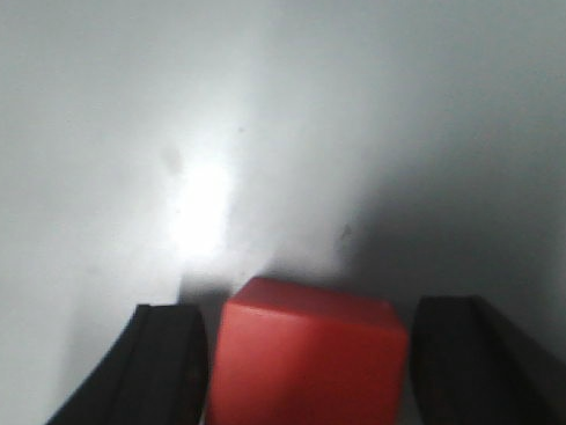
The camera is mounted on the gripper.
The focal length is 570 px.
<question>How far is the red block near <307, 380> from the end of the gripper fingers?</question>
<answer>~0.017 meters</answer>
